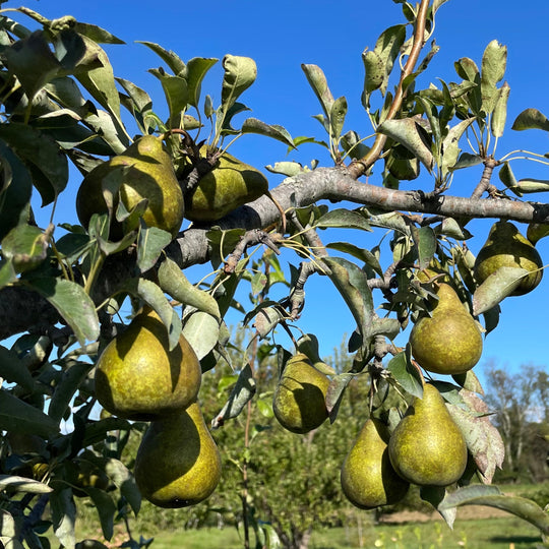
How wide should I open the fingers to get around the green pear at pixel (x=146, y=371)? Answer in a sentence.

The green pear at pixel (x=146, y=371) is roughly 7.1 cm across.

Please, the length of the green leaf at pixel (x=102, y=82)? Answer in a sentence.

Along its longest axis, the green leaf at pixel (x=102, y=82) measures 8.7 cm.

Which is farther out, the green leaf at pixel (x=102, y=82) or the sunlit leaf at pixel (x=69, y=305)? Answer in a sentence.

Between the green leaf at pixel (x=102, y=82) and the sunlit leaf at pixel (x=69, y=305), the object deeper in the scene is the green leaf.

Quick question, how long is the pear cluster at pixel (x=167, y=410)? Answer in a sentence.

Tip to tip, the pear cluster at pixel (x=167, y=410) measures about 13.2 cm.

